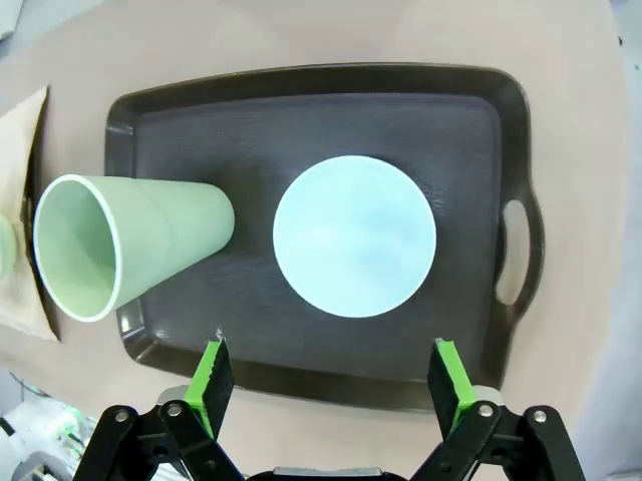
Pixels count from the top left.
- How far does the camera sit from the mat at 24,199?
- 36.2 cm
- How far does the camera sit from the bowl at 354,235?
- 25.7 cm
- From this photo, how wide is the bowl at 354,235?
- 11.2 cm
